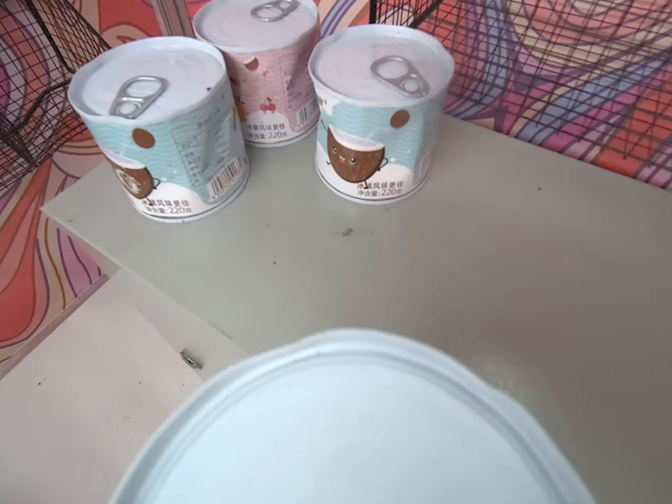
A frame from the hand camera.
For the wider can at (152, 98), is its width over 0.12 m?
No

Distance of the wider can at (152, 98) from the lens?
0.172 m from the camera.

